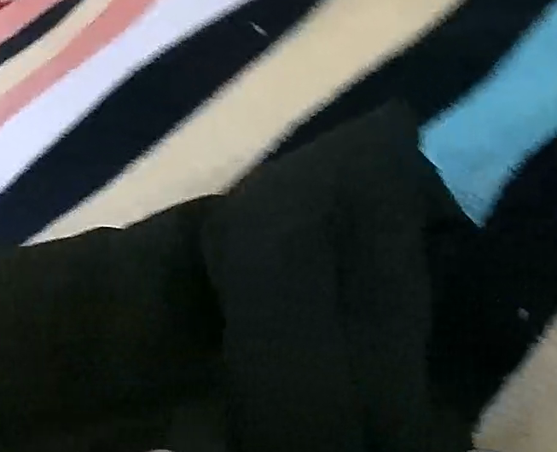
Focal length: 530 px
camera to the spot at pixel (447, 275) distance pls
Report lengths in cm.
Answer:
The estimated depth of the spot at pixel (447, 275) from the camera is 13.8 cm.
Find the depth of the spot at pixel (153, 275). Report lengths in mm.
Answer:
The spot at pixel (153, 275) has a depth from the camera of 147 mm.
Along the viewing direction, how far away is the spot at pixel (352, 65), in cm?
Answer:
Relative to the camera, the spot at pixel (352, 65) sits at a depth of 19.0 cm.
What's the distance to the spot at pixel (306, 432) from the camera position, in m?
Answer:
The spot at pixel (306, 432) appears at a camera distance of 0.106 m.
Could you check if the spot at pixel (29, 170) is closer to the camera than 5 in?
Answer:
Nope
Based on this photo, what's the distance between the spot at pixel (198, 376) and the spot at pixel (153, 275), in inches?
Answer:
The segment joining the spot at pixel (198, 376) and the spot at pixel (153, 275) has a length of 1.2 in.
